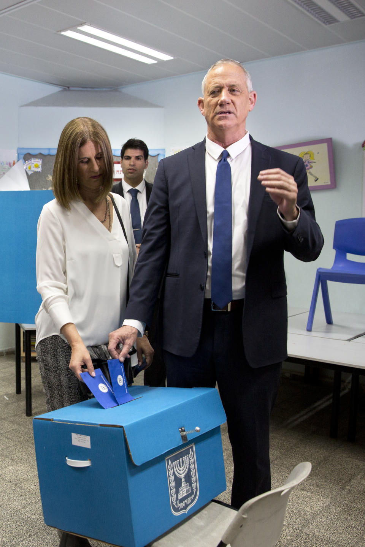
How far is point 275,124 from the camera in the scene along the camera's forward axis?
4660mm

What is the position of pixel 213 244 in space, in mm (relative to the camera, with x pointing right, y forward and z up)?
(84, 1336, 81)

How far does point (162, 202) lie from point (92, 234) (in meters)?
0.23

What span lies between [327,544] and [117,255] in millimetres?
1438

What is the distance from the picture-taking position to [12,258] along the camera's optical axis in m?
2.73

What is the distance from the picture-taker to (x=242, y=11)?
11.8 feet

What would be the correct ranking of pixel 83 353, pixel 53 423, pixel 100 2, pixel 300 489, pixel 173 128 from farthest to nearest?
pixel 173 128 > pixel 100 2 > pixel 300 489 > pixel 83 353 > pixel 53 423

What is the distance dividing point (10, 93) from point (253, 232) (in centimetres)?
479

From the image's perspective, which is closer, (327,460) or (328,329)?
(327,460)

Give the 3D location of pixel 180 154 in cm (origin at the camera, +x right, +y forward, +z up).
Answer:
(-1, 146, 36)

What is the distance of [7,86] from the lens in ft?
17.1

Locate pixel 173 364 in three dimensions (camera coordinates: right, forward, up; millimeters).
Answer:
(-25, 1415, -264)

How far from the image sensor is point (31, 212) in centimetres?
273

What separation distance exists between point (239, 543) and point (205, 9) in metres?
3.59

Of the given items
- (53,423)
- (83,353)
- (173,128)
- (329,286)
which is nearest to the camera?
(53,423)

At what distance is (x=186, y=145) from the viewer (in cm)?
528

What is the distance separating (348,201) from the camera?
4281 millimetres

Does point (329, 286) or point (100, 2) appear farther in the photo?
point (329, 286)

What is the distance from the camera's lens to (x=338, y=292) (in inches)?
171

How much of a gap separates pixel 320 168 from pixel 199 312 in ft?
11.3

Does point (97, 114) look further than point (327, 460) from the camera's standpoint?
Yes

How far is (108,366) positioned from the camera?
3.95 ft

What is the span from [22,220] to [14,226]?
5 cm
